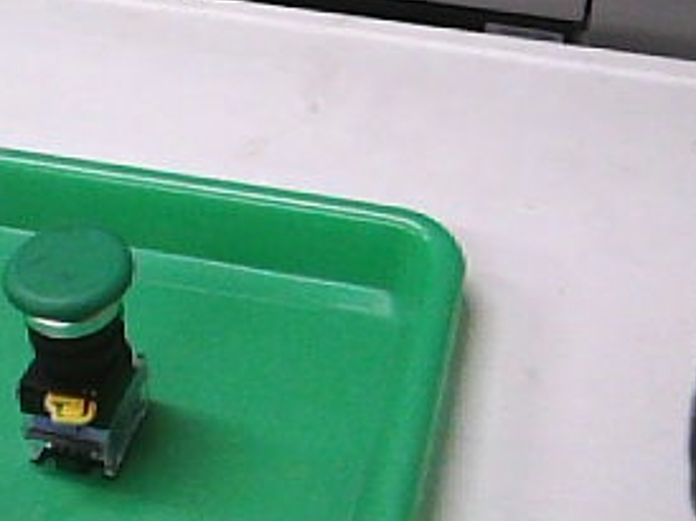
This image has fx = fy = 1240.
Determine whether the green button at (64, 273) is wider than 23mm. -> Yep
